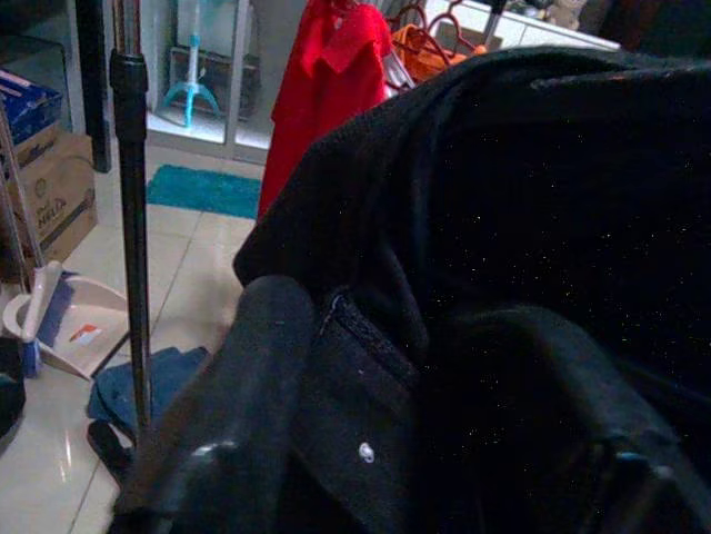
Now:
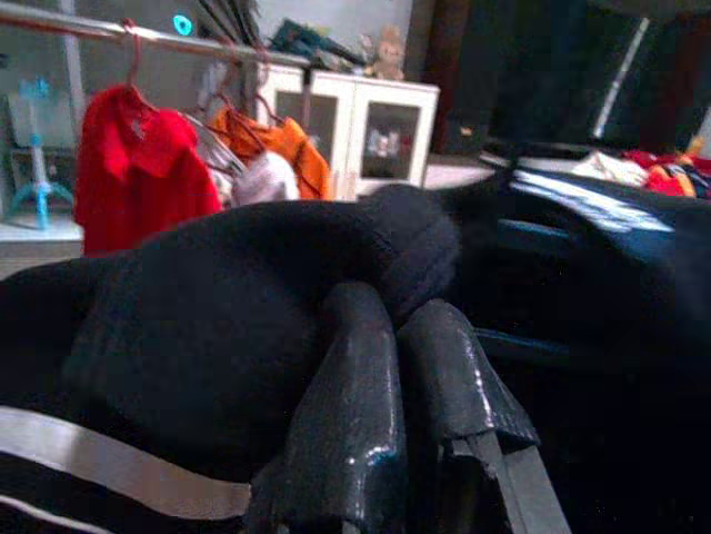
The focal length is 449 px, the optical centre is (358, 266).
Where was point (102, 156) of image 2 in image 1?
[298, 50]
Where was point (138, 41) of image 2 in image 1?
out of view
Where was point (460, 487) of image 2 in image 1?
on the gripper
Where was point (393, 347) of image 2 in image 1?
on the gripper
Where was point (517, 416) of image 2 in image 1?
on the gripper
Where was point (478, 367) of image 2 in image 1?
on the gripper
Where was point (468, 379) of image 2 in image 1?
on the gripper
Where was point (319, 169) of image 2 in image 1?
hidden
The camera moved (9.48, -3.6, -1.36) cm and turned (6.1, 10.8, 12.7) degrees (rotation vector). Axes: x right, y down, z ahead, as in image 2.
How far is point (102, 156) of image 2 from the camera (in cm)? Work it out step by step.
Same point in image 1: (298, 50)
Lens distortion: small
With the camera's turn undone = (298, 50) rotated by (-6.1, -10.8, -12.7) degrees = (172, 124)
Disparity in x = 172 - 102 = 70 px
Pixels from centre = 172 - 358 = -186 px
Depth = (focal length * move right - pixels from centre * move ahead) / disparity = (449 * 9.48 - (-186) * (-1.36)) / 70 = (4256.52 - 252.96) / 70 = 4003.56 / 70 = 57.2 cm
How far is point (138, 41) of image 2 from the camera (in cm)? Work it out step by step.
Same point in image 1: out of view, so can't triangulate
Depth: about 54.8 cm
